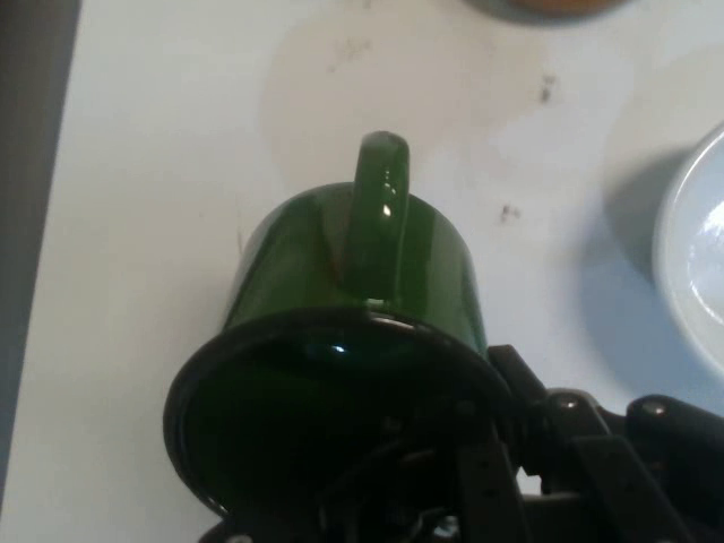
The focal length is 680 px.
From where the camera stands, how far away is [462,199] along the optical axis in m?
0.38

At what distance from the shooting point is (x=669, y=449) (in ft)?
0.44

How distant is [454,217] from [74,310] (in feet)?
0.76

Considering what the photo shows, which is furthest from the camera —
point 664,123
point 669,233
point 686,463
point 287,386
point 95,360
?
point 95,360

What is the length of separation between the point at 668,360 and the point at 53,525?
364mm

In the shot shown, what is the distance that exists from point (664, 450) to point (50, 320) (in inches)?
14.63

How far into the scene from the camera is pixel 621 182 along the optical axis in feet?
1.23

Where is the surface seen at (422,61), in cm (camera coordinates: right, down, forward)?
(3.4, -11.8, 38.9)

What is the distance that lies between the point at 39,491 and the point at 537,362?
30.2 centimetres

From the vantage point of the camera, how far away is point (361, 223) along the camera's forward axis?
14.4 cm

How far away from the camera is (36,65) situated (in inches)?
16.48

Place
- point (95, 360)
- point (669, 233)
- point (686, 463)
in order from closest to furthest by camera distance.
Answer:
1. point (686, 463)
2. point (669, 233)
3. point (95, 360)

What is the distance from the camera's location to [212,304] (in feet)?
1.31

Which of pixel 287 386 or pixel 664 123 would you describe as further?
pixel 664 123

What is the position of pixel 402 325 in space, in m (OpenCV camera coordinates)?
(0.008, 0.011, 0.137)

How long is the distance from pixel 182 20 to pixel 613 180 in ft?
0.86

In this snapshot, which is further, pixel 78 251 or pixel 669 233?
pixel 78 251

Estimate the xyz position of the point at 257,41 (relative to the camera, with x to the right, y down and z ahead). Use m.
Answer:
(-0.062, -0.134, 0.401)

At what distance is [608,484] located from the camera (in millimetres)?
104

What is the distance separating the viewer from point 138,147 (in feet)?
1.34

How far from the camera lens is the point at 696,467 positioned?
0.13 metres

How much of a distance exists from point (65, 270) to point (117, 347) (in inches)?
2.22

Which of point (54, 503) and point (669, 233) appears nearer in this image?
point (669, 233)
